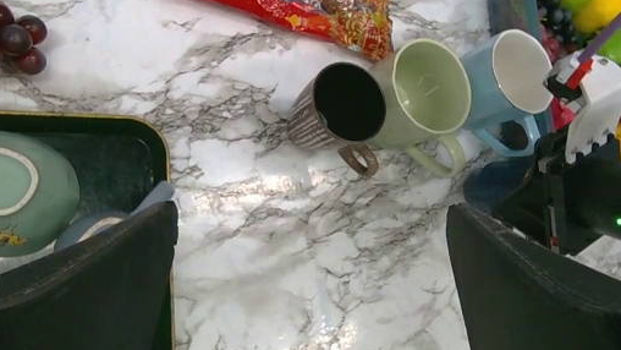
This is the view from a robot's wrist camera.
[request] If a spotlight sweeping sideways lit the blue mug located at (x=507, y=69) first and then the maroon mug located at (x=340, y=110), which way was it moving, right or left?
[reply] left
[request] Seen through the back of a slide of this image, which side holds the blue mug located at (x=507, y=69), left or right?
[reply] left
